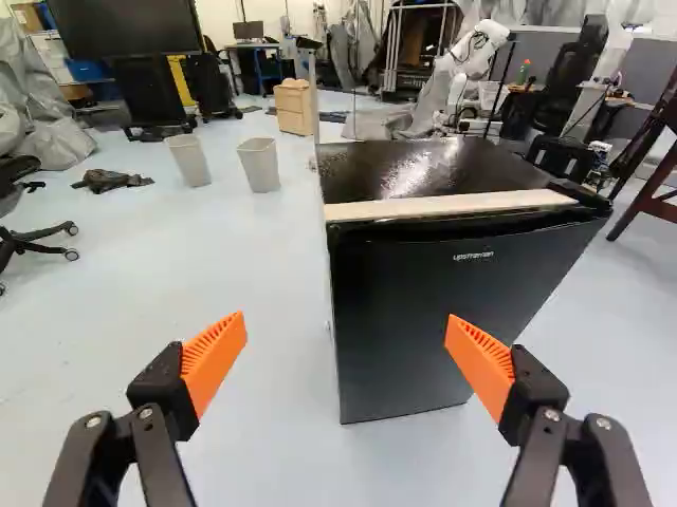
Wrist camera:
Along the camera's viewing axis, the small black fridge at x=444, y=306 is 0.50 meters out.
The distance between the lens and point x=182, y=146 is 2.02 meters.
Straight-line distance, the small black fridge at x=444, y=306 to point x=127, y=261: 1.83 meters.
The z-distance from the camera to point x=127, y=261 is 1.51 meters.
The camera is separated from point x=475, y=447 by 0.80 meters.
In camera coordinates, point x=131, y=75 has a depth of 2.98 meters.
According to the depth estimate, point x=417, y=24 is 3.89 meters from the camera.
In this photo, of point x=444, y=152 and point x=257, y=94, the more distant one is point x=257, y=94.
